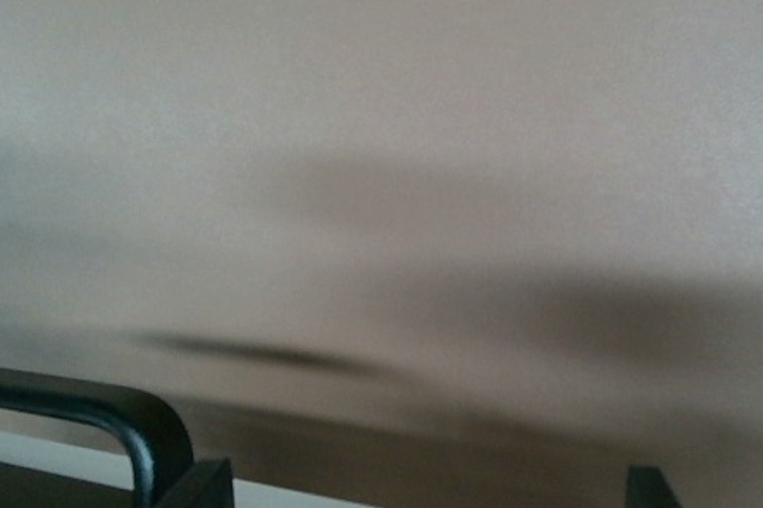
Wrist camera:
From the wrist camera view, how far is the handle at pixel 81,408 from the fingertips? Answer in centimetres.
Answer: around 9.1 centimeters
